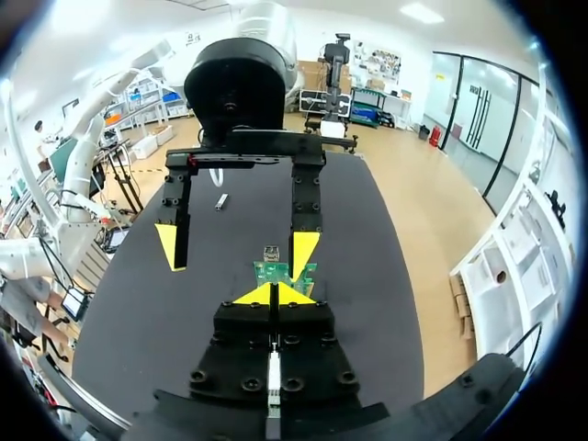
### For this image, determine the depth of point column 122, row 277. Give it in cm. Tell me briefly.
The z-distance from the camera to point column 122, row 277 is 30.8 centimetres.

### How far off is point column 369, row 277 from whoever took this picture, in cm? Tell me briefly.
From the viewpoint of this photo, point column 369, row 277 is 32.8 centimetres away.

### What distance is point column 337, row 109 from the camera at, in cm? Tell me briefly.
Measured from the camera, point column 337, row 109 is 214.8 centimetres away.

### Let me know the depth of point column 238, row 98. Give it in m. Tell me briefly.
The camera sees point column 238, row 98 at a depth of 0.111 metres.

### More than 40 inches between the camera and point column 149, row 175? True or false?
True.

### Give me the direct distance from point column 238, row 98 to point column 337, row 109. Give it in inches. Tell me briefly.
Straight-line distance, point column 238, row 98 to point column 337, row 109: 98.6 inches.

